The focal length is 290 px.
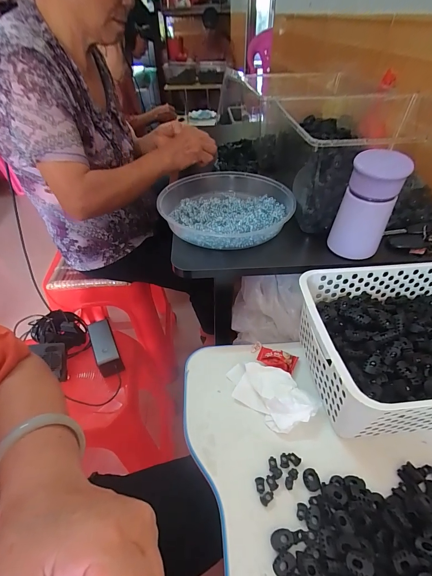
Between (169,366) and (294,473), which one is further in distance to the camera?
(169,366)

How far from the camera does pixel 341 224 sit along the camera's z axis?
18.27 inches

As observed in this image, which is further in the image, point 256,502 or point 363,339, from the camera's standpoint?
point 363,339

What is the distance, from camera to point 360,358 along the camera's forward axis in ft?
1.11

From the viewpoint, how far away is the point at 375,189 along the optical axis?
40.1 cm

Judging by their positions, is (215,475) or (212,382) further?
(212,382)

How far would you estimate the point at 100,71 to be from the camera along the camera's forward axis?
817 millimetres

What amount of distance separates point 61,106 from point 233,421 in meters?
0.66

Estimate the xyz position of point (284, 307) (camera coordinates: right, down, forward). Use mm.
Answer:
(111, 36, 476)

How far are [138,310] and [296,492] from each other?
2.527 feet

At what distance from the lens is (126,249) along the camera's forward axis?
793mm

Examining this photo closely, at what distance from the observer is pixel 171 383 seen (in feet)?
3.54

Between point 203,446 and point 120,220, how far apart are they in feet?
1.98

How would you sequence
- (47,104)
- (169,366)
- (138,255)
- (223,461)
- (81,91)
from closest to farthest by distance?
(223,461), (47,104), (81,91), (138,255), (169,366)

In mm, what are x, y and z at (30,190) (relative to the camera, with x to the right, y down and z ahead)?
(-446, -228, 735)

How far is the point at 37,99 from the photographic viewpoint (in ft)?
1.91

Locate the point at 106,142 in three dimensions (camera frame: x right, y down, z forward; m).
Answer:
(-0.260, -0.339, 0.738)

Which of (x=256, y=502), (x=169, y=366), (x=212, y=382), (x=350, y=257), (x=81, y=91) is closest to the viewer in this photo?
(x=256, y=502)

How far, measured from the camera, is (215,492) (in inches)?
11.81

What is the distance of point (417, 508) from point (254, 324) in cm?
31.4

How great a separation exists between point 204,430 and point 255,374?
102 millimetres

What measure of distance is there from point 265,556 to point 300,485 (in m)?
0.08

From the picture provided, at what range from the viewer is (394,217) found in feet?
1.72
